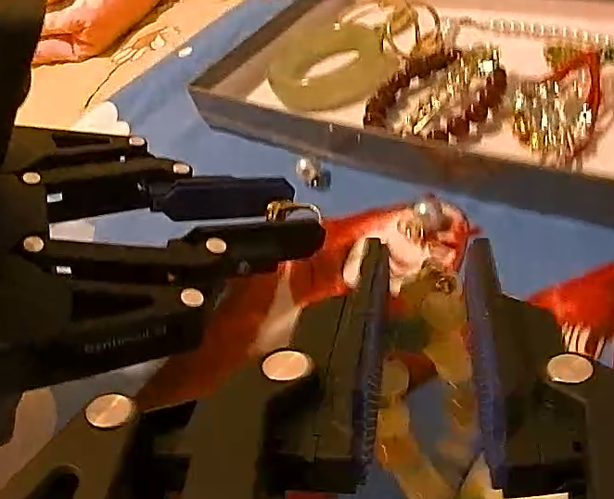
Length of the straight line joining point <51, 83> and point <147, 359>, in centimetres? 108.7
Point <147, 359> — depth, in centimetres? 17.0
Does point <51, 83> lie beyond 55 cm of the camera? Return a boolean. True
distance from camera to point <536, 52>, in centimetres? 30.6
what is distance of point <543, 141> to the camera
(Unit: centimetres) 25.0
